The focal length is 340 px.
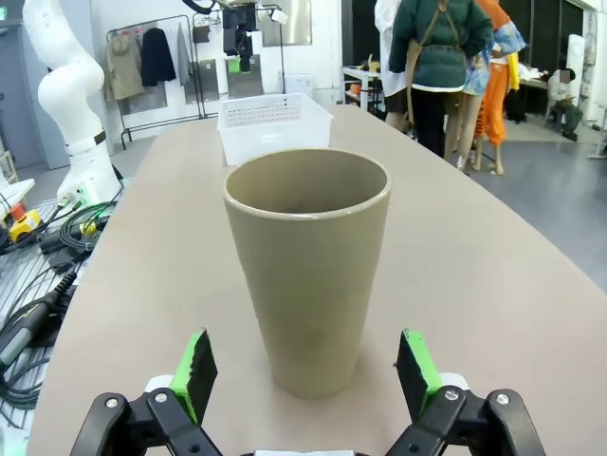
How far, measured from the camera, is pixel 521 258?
355 mm

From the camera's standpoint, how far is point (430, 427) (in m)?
0.077

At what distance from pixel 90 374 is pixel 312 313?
22.1cm

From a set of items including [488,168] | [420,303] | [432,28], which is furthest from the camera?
[488,168]

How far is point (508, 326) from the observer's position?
0.275 meters

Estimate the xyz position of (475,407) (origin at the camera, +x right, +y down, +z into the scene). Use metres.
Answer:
(0.050, 0.049, 0.085)

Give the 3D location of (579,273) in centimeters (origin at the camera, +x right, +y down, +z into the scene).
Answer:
(33.2, 3.7, 32.5)

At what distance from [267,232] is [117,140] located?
4168 mm

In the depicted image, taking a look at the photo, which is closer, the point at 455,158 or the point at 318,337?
the point at 318,337

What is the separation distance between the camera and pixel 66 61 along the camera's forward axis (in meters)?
0.614

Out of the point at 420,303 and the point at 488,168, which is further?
the point at 488,168

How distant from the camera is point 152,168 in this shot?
24.96 inches

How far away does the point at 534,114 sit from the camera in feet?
14.228

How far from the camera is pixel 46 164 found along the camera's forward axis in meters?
3.495

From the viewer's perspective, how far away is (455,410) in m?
0.082

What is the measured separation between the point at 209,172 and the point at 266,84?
3555mm

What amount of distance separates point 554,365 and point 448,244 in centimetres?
19.2

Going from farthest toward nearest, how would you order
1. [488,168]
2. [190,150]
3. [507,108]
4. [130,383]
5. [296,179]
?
[507,108]
[488,168]
[190,150]
[130,383]
[296,179]

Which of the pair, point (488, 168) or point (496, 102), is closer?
point (496, 102)

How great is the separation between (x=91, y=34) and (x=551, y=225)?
4373 millimetres

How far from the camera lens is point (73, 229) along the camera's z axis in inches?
26.67

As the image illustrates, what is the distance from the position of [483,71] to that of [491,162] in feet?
3.956

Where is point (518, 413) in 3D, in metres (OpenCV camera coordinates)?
(0.059, 0.047, 0.074)
